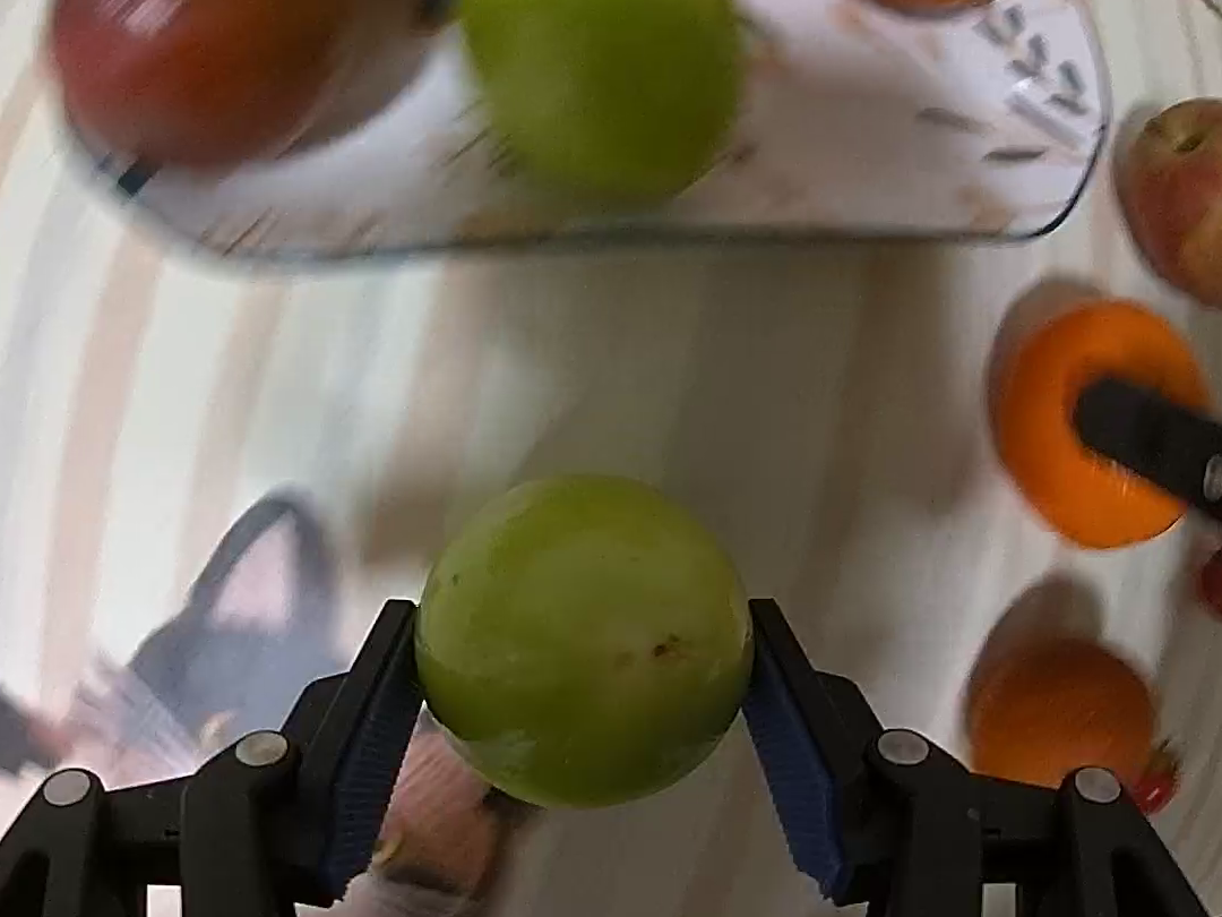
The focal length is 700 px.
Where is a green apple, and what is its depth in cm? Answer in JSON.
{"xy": [586, 635], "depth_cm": 8.2}
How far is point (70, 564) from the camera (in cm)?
13.4
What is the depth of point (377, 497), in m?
0.143
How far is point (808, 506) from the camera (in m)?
0.154
